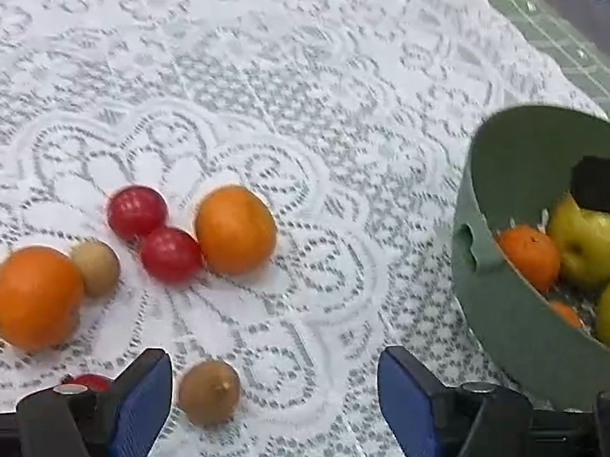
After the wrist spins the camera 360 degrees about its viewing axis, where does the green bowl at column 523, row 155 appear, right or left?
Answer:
Right
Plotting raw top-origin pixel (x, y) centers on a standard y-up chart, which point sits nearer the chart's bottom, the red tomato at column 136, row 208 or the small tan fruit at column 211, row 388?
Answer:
The red tomato
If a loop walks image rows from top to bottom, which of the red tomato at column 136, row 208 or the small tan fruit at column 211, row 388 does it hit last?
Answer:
The small tan fruit
